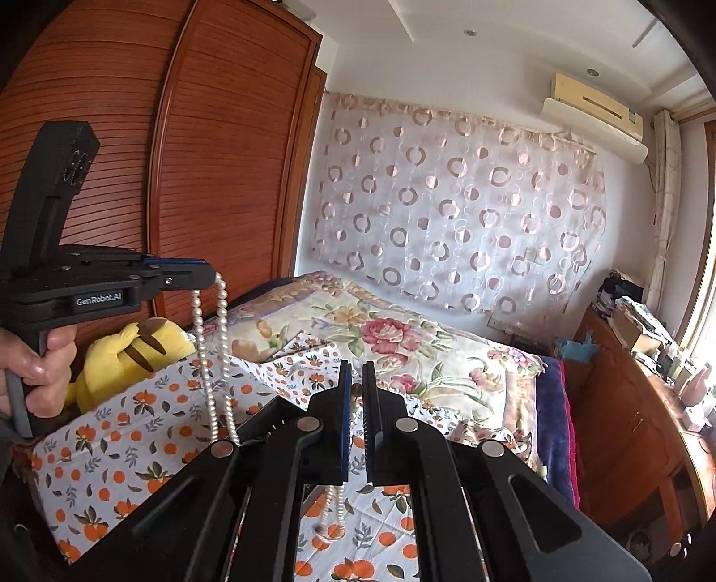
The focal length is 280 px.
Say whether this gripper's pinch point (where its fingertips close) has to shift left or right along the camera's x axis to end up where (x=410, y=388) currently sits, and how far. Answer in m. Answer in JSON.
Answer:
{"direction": "right", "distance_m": 0.185}

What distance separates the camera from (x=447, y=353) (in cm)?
113.9

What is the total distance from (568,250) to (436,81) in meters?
1.58

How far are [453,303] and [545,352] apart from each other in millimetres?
836

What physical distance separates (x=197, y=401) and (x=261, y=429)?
0.449ft

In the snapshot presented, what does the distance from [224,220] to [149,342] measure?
62.9 centimetres

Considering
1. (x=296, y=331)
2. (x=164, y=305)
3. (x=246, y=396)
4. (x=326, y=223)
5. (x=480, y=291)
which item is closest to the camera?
(x=246, y=396)

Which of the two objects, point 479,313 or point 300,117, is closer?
point 300,117

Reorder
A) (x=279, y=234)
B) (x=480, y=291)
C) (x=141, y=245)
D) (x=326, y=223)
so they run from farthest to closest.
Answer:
1. (x=326, y=223)
2. (x=480, y=291)
3. (x=279, y=234)
4. (x=141, y=245)

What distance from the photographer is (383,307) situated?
4.695 ft

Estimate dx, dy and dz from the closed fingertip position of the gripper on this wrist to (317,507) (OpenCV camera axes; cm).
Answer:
(-4.9, 22.0, 14.2)

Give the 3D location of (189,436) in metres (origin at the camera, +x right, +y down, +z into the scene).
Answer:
(-0.246, 0.199, 0.318)

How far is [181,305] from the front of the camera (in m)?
0.92

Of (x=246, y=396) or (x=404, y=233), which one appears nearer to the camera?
(x=246, y=396)

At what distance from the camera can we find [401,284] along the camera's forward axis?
2174 millimetres

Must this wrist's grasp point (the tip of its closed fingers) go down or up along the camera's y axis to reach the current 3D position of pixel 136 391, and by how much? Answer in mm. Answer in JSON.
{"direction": "down", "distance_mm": 121}

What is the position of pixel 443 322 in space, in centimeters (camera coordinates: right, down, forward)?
(68.9, 16.1, 212.0)

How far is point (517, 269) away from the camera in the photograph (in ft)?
5.73

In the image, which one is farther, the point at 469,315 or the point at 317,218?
the point at 317,218

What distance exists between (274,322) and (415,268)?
1.34m

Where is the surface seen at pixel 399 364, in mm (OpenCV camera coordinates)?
(163, 237, 1025)

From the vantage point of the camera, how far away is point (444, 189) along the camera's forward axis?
180.0 centimetres

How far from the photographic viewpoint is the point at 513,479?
0.06m

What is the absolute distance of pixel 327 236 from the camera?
7.562 ft

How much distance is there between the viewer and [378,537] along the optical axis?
0.24 m

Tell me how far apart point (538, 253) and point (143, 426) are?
7.120 ft

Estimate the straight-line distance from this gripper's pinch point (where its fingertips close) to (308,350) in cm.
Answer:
85.9
